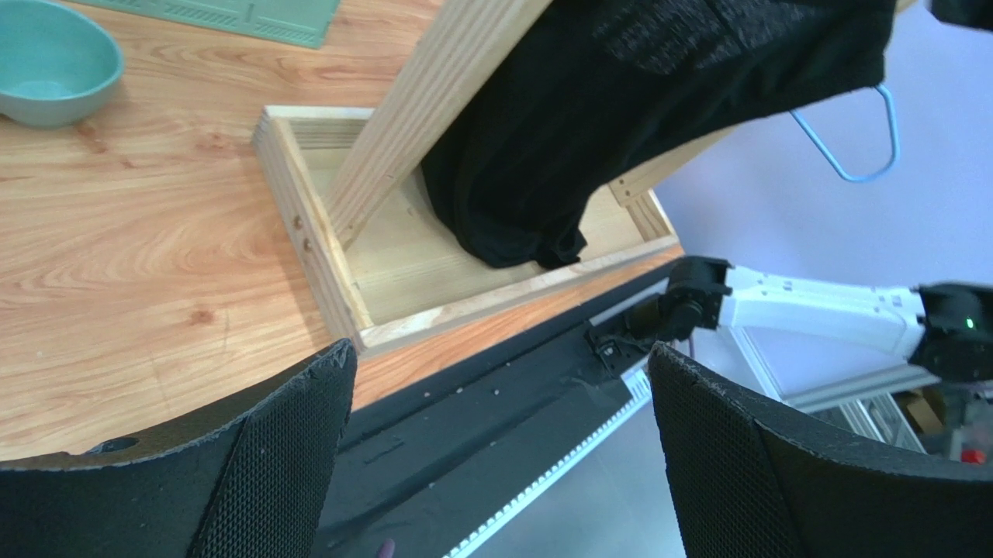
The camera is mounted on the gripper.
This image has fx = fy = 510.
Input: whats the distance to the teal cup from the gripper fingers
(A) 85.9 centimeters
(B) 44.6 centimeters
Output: B
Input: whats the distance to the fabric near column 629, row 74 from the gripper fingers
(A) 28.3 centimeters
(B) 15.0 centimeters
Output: A
